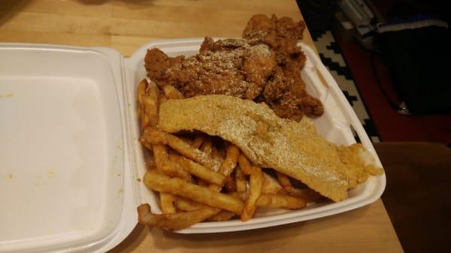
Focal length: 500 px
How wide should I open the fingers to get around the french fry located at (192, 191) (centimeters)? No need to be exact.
1 centimetre
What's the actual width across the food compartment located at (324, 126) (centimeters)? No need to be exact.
19 centimetres
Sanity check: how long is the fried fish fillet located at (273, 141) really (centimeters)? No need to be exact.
19 centimetres
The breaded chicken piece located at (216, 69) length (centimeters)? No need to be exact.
12 centimetres
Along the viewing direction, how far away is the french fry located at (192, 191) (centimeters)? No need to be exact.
39 centimetres
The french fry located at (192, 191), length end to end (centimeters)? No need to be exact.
8 centimetres
